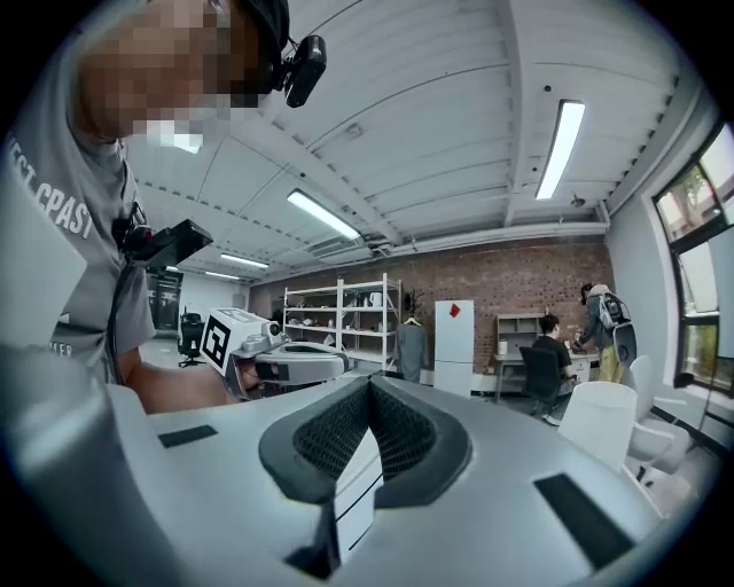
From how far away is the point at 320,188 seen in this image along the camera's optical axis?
200.0 cm

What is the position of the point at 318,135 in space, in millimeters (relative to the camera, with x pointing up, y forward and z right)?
(1462, 1245, -448)

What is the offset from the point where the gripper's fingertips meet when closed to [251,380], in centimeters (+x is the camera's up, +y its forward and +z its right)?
(-4.8, 6.1, -12.7)

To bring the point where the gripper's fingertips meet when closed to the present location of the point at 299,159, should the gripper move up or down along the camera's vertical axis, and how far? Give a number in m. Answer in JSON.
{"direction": "up", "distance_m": 1.366}

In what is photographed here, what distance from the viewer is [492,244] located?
8.174ft

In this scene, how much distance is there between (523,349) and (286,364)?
224.0 cm

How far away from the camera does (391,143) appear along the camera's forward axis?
1.341m

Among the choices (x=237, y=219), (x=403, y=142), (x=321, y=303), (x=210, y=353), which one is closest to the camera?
(x=210, y=353)

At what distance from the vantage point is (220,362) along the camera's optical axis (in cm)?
16.2

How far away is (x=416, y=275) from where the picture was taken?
10.506 feet

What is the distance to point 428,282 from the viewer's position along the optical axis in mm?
3063

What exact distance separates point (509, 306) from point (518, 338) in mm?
517

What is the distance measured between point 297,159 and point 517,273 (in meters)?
3.342

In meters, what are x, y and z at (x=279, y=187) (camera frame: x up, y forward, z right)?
(1.380, 1.908, -1.135)

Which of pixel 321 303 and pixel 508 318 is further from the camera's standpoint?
pixel 321 303

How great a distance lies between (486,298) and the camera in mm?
2478

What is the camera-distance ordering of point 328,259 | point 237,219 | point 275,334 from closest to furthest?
point 275,334 → point 237,219 → point 328,259

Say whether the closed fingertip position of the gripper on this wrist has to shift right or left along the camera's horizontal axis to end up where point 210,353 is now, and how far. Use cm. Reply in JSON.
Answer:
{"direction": "left", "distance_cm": 18.9}

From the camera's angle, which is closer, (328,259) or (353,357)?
(353,357)

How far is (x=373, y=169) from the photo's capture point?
1.686 metres

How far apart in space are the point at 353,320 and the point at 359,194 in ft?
8.040

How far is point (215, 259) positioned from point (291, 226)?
3697 millimetres

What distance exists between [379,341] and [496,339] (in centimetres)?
209.9

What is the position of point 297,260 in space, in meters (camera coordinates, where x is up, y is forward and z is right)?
(0.949, 4.778, -1.999)

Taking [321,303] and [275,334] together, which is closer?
[275,334]

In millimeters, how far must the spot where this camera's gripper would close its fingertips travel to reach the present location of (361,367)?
3696

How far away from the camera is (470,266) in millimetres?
2671
